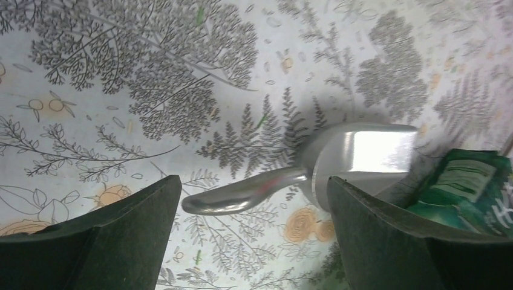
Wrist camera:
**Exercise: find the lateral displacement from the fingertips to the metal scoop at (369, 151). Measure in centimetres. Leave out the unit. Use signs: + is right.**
10.4

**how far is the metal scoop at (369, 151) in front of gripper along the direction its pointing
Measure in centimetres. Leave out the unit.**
6.9

